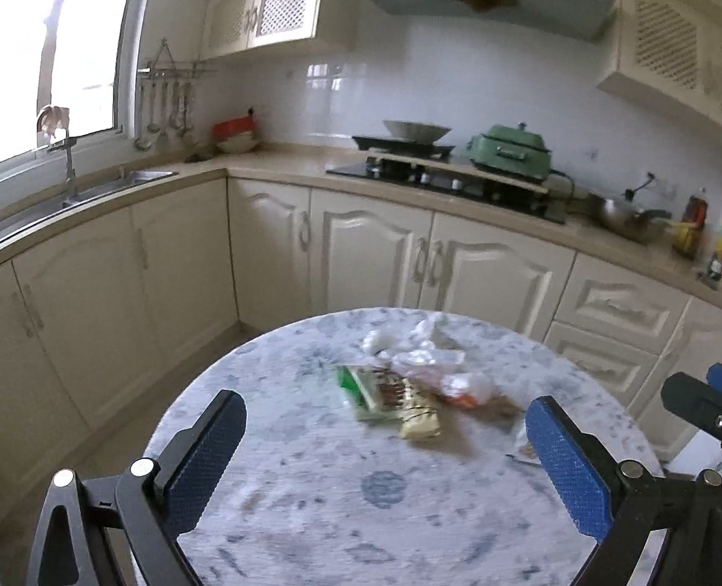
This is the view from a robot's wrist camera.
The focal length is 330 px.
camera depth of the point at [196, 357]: 126 centimetres.
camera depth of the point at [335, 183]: 101 centimetres.
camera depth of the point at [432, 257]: 98 centimetres.
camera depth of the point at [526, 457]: 28 centimetres.
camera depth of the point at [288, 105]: 152 centimetres.
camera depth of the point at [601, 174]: 106 centimetres.
